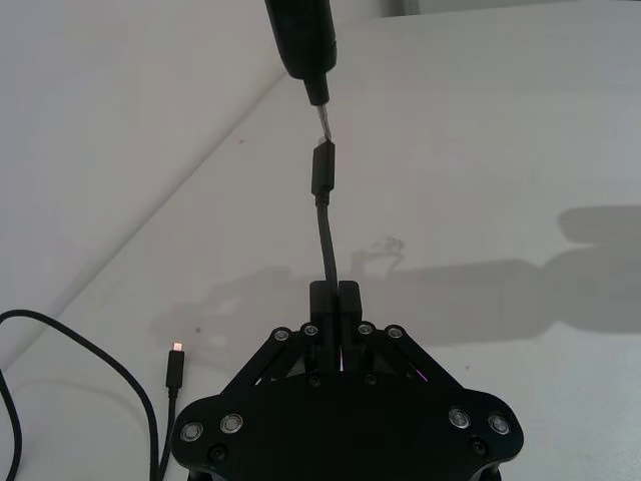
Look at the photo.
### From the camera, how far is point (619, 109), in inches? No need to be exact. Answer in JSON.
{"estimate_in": 15}

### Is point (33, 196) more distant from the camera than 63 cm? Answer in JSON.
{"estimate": false}

